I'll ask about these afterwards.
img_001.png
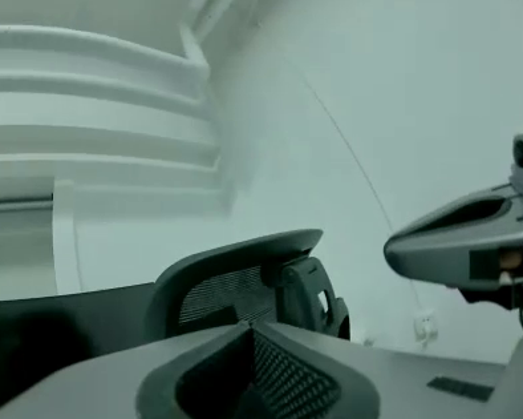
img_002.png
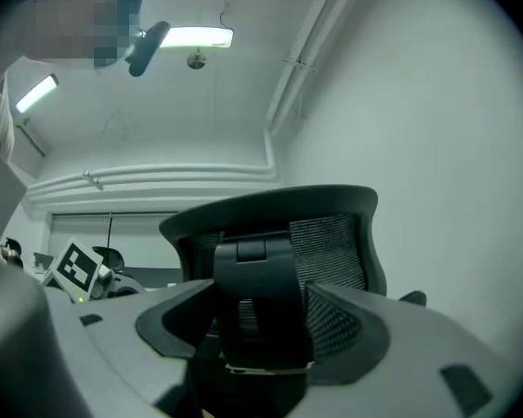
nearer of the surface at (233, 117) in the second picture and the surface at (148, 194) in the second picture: The surface at (148, 194) in the second picture.
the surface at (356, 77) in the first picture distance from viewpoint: 34.8 inches.
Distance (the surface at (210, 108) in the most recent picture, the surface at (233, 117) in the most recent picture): 16.0 inches.
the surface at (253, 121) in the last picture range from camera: 87.5 inches.
